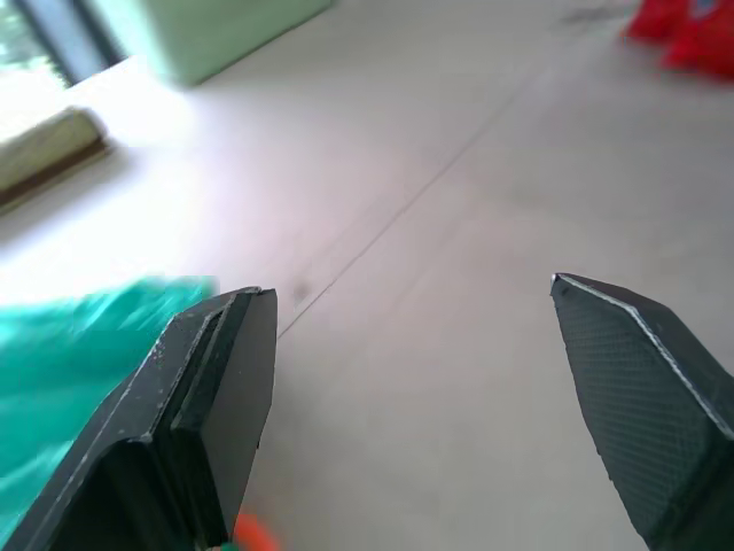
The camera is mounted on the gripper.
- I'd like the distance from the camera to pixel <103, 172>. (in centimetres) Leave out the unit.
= 38.1
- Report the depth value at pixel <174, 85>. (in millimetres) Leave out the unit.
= 465
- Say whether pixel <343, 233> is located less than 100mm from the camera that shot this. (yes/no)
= no
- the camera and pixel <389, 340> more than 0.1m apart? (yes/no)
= yes
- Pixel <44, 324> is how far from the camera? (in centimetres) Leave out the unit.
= 19.4
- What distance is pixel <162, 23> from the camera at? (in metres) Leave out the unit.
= 0.398
